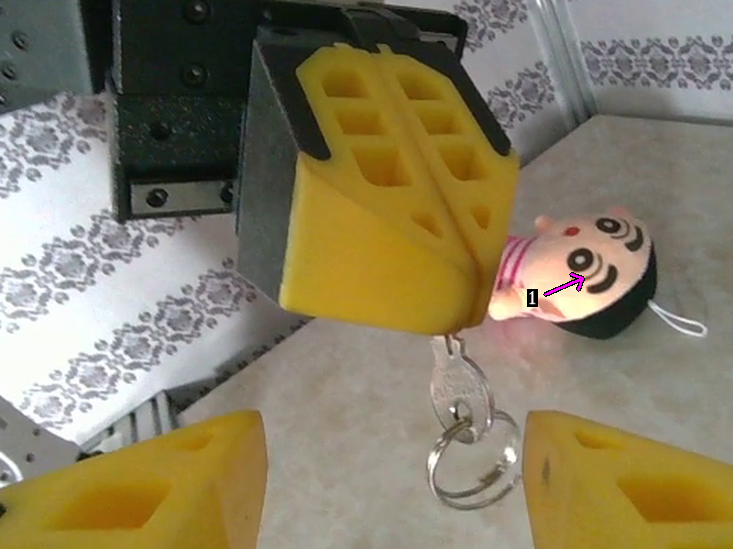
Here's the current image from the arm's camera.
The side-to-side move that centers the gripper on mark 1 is 15.2cm to the right.
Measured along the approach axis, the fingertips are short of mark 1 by 33.6cm.
